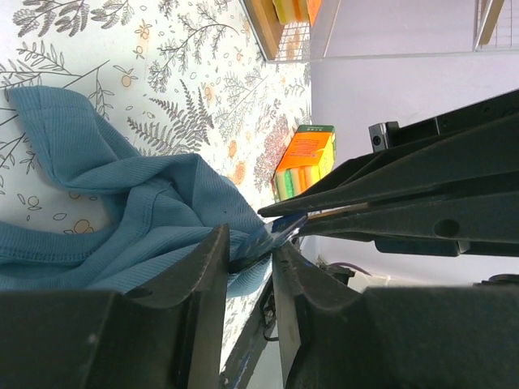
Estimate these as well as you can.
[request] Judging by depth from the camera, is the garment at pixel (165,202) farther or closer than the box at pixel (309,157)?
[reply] Closer
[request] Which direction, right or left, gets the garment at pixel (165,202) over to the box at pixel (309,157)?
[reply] Right
